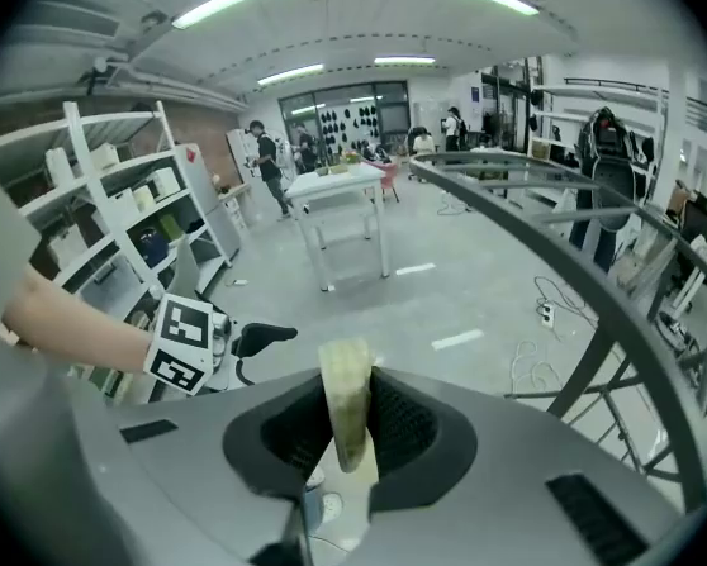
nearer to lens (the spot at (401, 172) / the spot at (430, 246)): spot at (430, 246)
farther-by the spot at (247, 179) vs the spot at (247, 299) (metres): 2.21
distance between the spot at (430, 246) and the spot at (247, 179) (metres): 4.34
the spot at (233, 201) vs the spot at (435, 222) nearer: spot at (435, 222)
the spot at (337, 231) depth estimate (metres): 2.30
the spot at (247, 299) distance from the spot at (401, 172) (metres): 4.64
